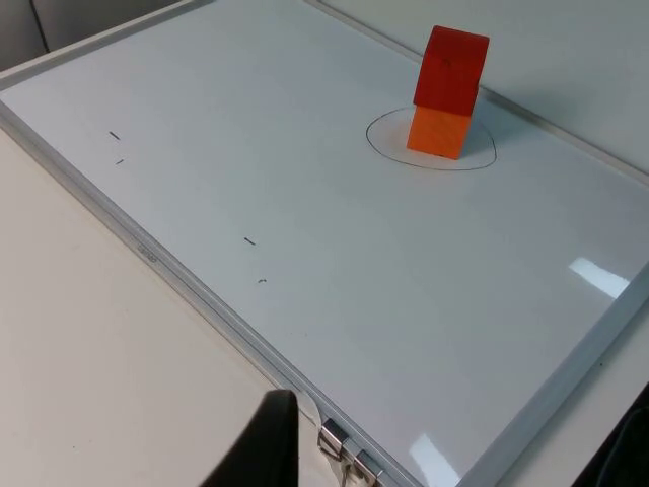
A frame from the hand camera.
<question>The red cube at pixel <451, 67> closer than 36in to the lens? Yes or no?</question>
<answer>yes</answer>
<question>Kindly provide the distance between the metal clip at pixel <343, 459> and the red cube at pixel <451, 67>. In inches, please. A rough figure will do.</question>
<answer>13in</answer>
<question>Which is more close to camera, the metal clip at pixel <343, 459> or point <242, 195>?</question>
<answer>the metal clip at pixel <343, 459></answer>
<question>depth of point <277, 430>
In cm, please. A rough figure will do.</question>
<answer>9cm</answer>
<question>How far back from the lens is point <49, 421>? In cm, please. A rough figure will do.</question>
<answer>41cm</answer>
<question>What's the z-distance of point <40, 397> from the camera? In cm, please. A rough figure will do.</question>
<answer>42cm</answer>
